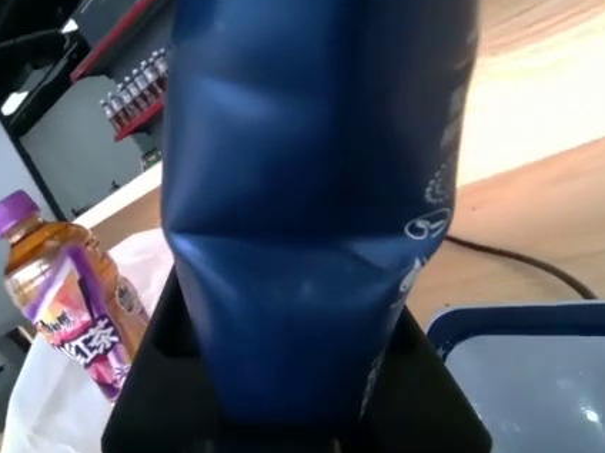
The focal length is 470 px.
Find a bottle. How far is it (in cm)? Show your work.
Pixel: (73, 297)
Opposite edges: (31, 321), (107, 256)
Size in pixels = √((107 − 31)² + (321 − 256)²) = 100 px
Actual size ≈ 6.0 cm
Distance from the camera = focal length × actual size ÷ size in pixels = 470 × 6.0 ÷ 100 = 28.2 cm
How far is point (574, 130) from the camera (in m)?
0.362
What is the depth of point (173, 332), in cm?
8.4
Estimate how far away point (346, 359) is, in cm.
6.0
